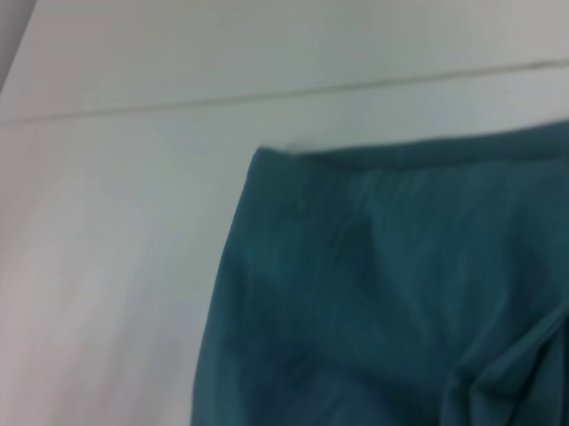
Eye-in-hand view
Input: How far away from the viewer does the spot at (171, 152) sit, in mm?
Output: approx. 547mm
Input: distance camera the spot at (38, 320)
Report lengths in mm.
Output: approx. 564mm
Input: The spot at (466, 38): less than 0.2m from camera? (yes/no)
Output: no
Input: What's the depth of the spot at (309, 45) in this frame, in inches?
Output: approx. 19.5in
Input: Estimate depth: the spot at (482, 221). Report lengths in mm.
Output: approx. 350mm
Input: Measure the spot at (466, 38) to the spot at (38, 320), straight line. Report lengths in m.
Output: approx. 0.461m
